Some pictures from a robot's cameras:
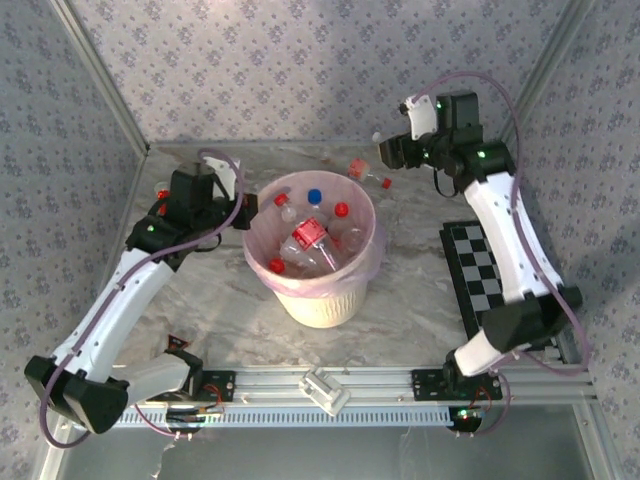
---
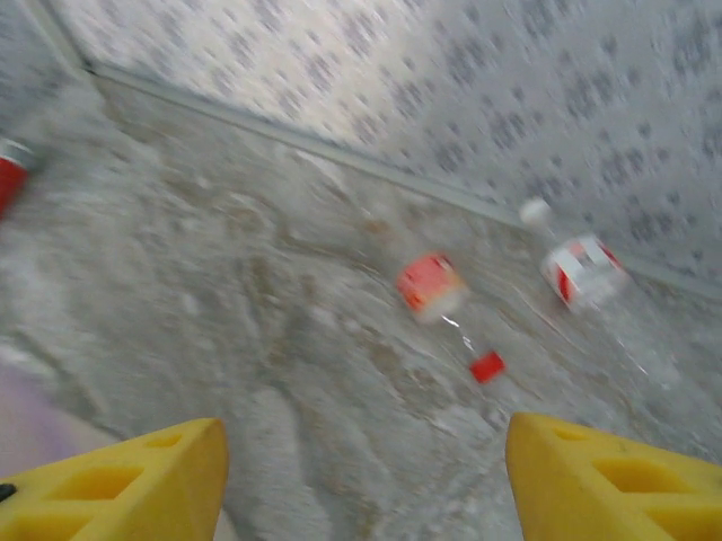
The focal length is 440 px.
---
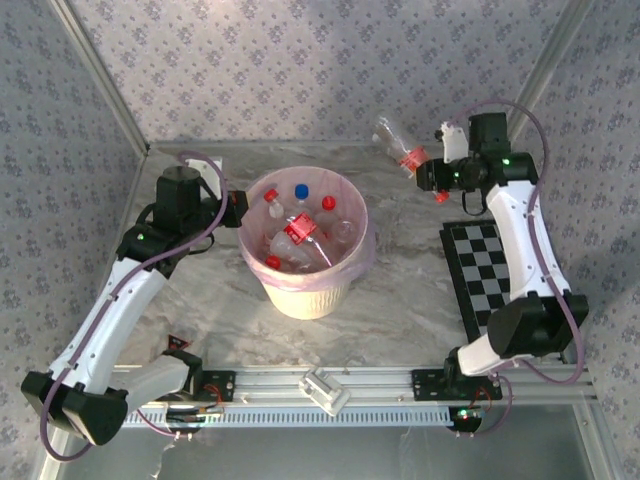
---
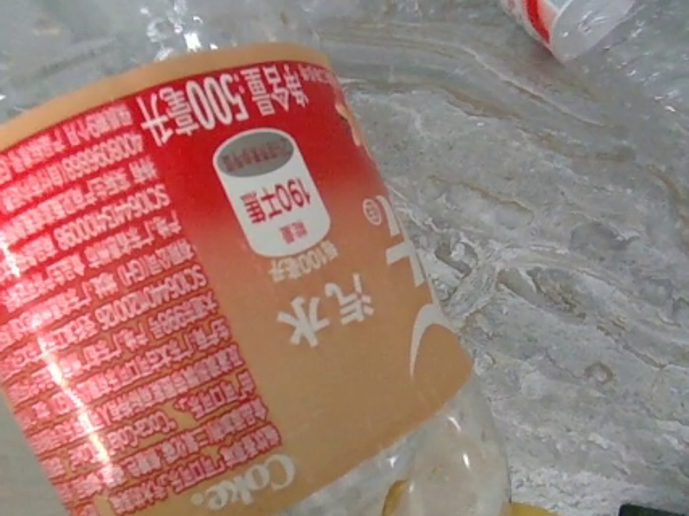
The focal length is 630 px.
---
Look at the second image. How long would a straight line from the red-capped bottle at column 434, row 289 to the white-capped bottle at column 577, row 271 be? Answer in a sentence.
Going straight from the red-capped bottle at column 434, row 289 to the white-capped bottle at column 577, row 271 covers 13.9 cm.
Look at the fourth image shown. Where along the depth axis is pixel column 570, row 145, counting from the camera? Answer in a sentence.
Looking through the camera, pixel column 570, row 145 is about 39.4 cm away.
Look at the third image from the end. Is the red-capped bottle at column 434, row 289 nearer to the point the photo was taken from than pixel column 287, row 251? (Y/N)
Y
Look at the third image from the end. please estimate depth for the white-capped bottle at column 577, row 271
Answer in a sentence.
The distance from the camera to the white-capped bottle at column 577, row 271 comes out to 42.2 cm.
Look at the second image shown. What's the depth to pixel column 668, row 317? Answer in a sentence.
Along the camera's viewing axis, pixel column 668, row 317 is 45.4 cm out.
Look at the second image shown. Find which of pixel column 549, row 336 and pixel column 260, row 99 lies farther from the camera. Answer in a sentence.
In terms of distance to the camera, between pixel column 549, row 336 and pixel column 260, row 99 the larger belongs to pixel column 260, row 99.
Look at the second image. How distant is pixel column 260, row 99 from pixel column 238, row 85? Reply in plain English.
Straight-line distance, pixel column 238, row 85 to pixel column 260, row 99: 3.5 cm.
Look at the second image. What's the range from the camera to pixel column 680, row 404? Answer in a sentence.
The range from the camera to pixel column 680, row 404 is 41.1 cm.
